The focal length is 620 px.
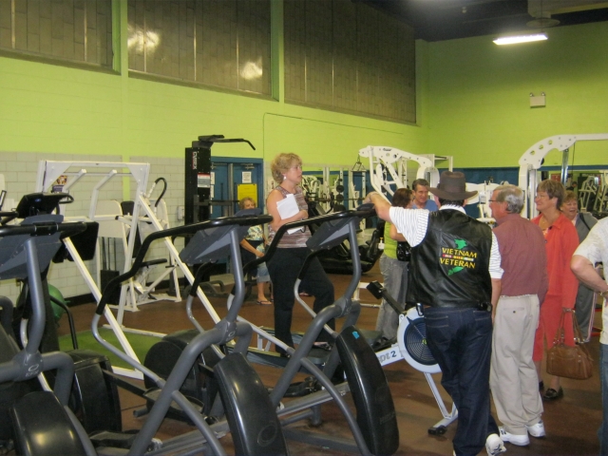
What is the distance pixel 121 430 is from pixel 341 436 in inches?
51.2

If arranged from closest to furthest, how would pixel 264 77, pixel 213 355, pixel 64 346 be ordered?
pixel 213 355 → pixel 64 346 → pixel 264 77

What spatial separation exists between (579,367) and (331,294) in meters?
1.72

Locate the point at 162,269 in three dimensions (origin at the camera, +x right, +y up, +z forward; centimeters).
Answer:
(-217, -64, 951)

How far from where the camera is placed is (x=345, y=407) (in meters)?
3.04

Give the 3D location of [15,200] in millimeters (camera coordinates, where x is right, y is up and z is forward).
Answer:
(-3524, 331, 7559)

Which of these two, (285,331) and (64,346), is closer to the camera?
(285,331)

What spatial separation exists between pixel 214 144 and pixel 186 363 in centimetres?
803

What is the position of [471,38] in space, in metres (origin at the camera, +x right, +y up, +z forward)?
(4.49, 5.07, 16.55)

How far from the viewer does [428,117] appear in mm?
17234

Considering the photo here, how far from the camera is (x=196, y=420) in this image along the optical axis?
2.46 meters

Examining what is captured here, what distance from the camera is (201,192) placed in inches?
360

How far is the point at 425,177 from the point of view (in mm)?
10750

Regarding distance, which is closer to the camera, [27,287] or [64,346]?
[27,287]

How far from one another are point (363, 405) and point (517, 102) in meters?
14.5

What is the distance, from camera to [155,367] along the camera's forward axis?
399cm

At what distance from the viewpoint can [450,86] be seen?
16.9 m

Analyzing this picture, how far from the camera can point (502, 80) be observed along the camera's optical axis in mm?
16203

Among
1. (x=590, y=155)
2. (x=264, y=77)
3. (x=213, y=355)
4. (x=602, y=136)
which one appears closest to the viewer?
(x=213, y=355)

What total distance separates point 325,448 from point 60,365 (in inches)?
67.6

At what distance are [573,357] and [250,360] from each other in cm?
220

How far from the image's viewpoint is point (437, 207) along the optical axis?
6246mm
